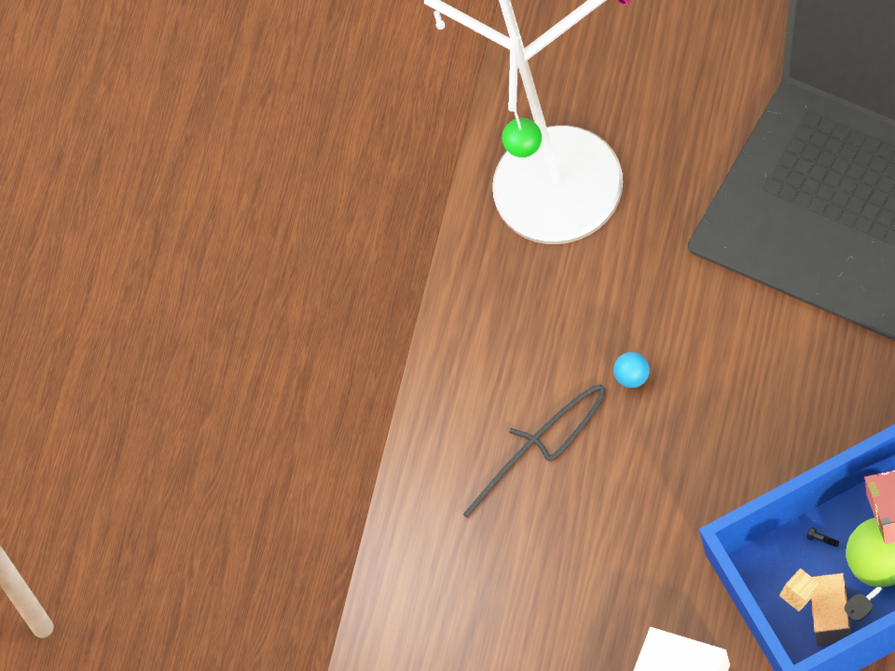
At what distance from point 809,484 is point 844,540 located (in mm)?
84

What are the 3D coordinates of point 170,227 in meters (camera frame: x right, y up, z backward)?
(-0.373, 0.145, -5.347)

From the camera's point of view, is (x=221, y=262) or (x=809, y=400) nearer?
(x=809, y=400)

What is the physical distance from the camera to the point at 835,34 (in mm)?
4469

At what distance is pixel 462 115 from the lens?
535.0 cm

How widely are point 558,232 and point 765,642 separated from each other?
581mm

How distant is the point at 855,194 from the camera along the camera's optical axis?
4.49m

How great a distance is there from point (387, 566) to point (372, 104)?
1.14 metres

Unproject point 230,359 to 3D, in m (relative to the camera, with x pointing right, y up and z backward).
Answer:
(-0.286, -0.031, -5.247)

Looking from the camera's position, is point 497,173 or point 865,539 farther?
point 497,173

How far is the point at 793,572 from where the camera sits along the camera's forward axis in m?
4.31

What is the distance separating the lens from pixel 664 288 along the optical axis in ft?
14.72

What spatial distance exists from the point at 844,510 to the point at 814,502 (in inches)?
1.36

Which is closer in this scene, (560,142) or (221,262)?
(560,142)

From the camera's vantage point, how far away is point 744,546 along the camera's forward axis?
4.33 metres

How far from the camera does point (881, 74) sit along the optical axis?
14.669ft

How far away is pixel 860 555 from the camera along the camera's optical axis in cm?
423.6
